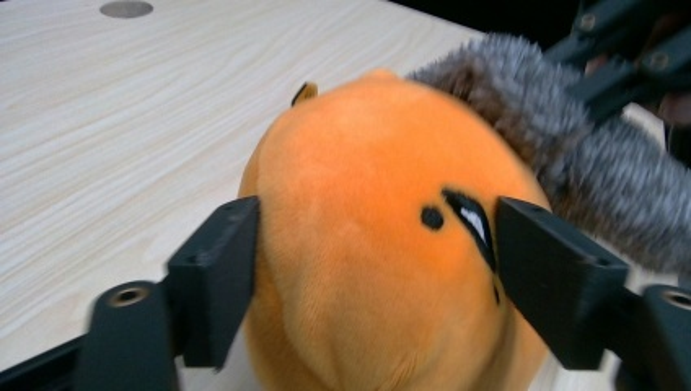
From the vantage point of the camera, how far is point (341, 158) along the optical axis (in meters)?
0.083

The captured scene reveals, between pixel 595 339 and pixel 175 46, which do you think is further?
pixel 175 46

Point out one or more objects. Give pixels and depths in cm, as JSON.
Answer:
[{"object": "orange plush toy", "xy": [367, 245], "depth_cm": 7.5}]

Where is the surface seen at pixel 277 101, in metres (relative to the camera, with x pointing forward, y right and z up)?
(0.282, -0.054, 0.075)

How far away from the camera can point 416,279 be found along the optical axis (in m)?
0.073

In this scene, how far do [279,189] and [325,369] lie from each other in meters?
0.041

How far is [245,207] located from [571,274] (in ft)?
0.230

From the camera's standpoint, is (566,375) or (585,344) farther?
(566,375)

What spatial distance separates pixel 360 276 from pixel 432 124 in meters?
0.043

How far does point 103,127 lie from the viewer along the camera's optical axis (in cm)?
23.9

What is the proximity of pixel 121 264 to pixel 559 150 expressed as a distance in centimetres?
20.1

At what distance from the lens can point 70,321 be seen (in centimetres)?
15.3

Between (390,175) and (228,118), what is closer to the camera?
(390,175)

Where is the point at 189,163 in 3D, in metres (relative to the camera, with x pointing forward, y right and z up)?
(0.226, -0.100, 0.021)

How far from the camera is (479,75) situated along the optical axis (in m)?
0.132

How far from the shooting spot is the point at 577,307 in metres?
0.066

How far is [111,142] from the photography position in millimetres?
230

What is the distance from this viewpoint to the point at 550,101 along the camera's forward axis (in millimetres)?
128
